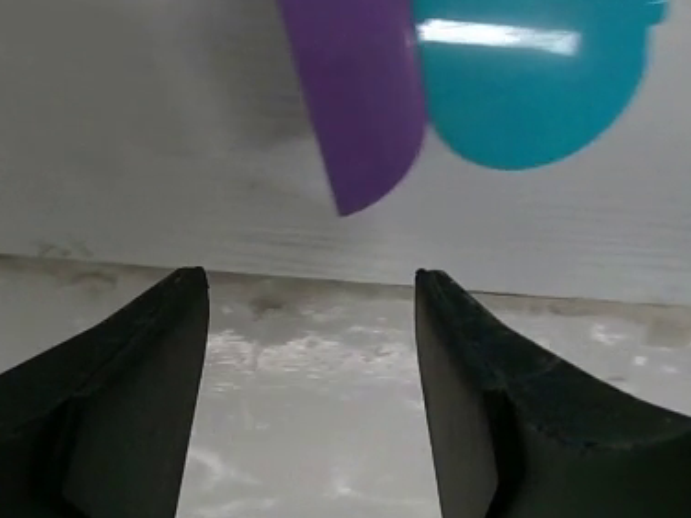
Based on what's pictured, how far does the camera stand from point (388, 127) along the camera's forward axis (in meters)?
0.120

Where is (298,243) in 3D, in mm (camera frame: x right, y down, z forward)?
(-11, -4, 174)

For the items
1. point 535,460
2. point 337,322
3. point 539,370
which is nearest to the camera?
point 535,460

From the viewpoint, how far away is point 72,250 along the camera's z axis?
16.6cm

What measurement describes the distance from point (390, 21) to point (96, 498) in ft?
0.251

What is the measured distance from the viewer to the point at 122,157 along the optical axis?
0.151 m

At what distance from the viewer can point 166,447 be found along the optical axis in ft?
0.391

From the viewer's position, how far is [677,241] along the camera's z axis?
193 millimetres

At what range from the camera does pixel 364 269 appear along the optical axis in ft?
0.599

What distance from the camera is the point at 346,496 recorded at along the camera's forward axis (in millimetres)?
248

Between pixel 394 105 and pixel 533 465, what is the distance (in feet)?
0.227

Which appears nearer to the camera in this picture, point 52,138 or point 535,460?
point 535,460

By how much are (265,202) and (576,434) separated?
0.363ft

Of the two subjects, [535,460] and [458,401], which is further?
[458,401]

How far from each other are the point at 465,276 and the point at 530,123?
7.2 centimetres

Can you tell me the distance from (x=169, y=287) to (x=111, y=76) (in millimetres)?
44

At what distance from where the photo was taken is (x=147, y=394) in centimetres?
10.7

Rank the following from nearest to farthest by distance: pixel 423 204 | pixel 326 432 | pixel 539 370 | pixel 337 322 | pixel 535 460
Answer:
1. pixel 535 460
2. pixel 539 370
3. pixel 423 204
4. pixel 337 322
5. pixel 326 432

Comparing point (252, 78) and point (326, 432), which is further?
point (326, 432)

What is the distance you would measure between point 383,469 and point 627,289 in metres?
0.097

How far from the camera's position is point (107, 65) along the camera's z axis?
137mm

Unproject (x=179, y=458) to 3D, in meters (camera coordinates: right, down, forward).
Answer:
(-0.029, 0.035, 0.129)

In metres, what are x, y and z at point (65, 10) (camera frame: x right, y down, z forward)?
(-0.052, -0.046, 0.129)
